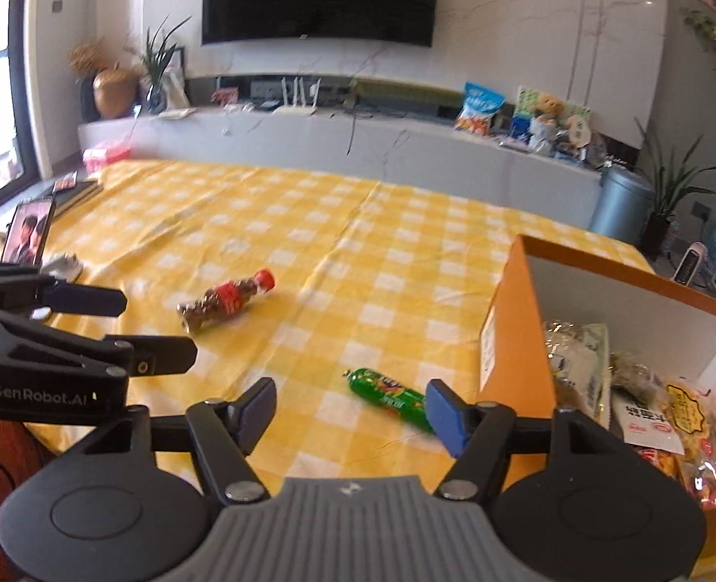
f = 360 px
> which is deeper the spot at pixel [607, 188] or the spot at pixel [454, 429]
the spot at pixel [607, 188]
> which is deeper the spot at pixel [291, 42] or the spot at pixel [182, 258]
the spot at pixel [291, 42]
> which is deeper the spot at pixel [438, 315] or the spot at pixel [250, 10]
the spot at pixel [250, 10]
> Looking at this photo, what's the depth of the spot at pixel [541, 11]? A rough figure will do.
around 113 cm
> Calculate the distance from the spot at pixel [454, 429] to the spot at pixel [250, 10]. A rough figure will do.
around 195 cm
